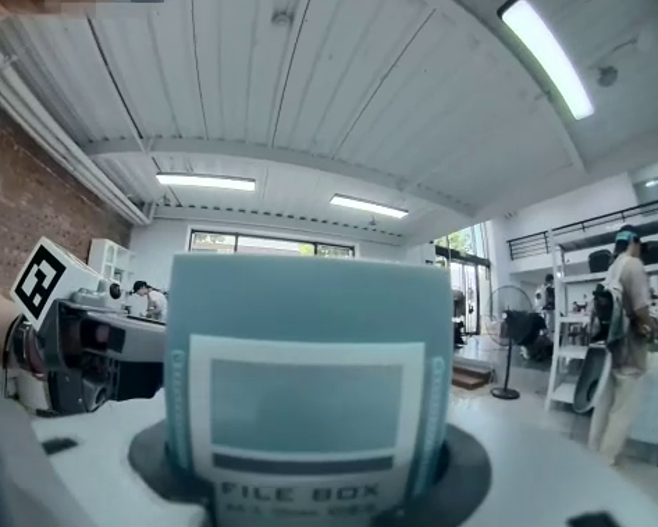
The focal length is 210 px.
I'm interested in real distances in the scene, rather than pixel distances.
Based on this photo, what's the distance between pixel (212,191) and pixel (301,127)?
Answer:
1.92 m
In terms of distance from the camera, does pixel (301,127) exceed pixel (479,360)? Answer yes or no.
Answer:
no
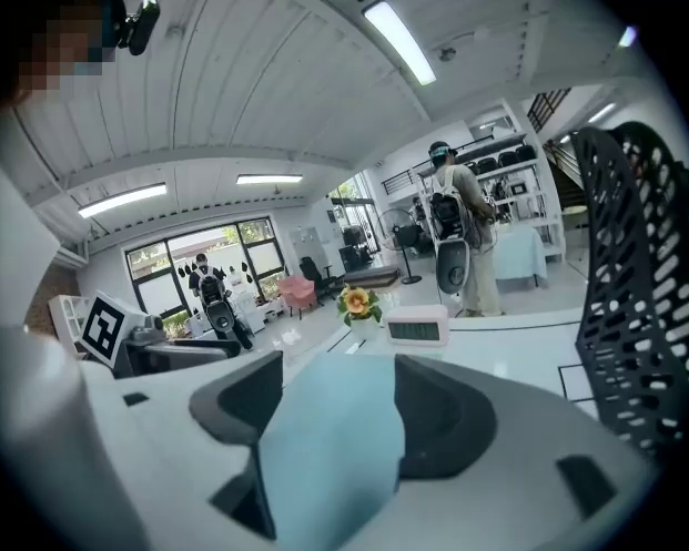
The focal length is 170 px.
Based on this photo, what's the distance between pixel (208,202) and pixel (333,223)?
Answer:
3.78 m
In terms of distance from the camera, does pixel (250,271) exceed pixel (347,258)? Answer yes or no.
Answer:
no
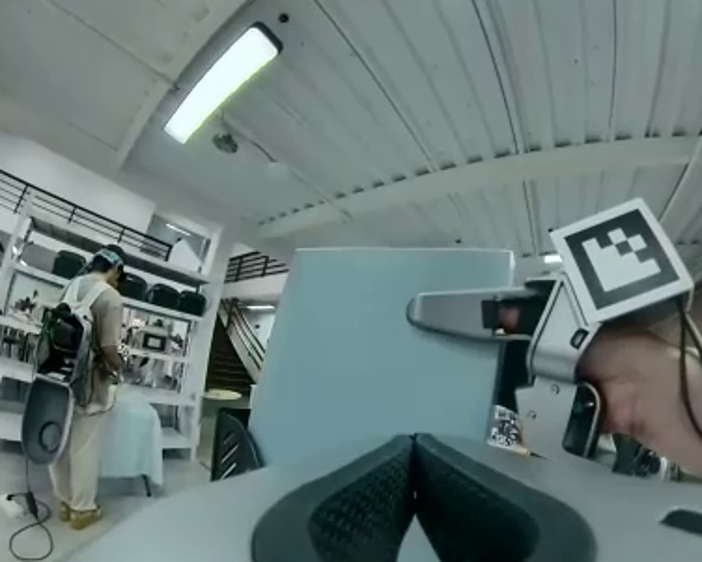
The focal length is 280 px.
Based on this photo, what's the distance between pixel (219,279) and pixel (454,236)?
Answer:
2.98 m
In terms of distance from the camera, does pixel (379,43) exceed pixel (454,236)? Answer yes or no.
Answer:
no
